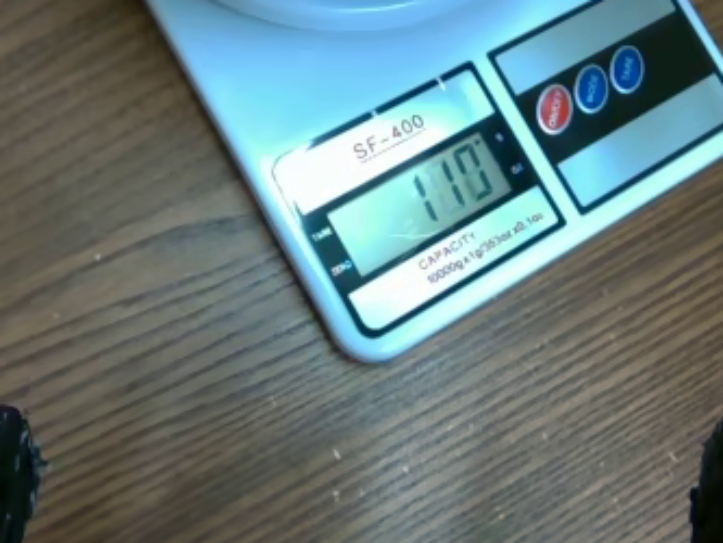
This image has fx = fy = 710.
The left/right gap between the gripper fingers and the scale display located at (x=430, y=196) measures 1.5 centimetres right.
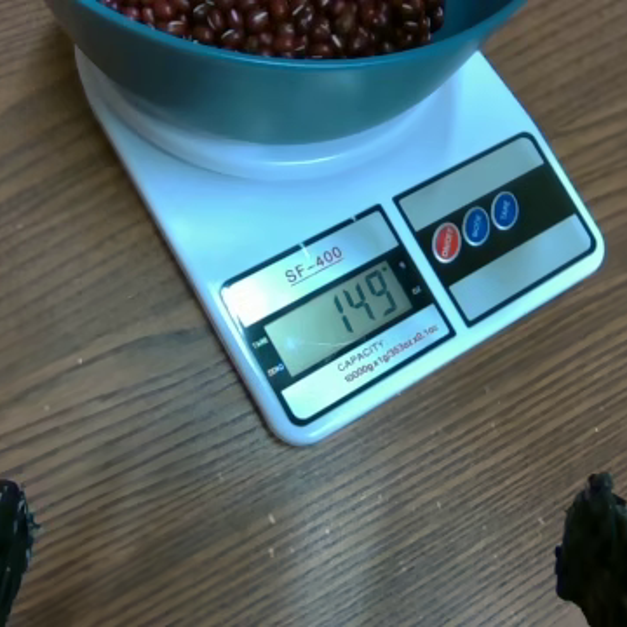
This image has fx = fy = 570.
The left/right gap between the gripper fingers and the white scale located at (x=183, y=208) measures 4.3 centimetres left.
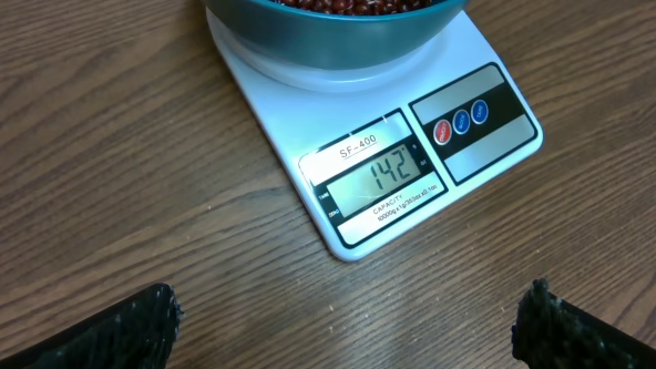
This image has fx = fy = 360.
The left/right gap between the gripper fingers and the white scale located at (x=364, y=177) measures 0.6 centimetres right.
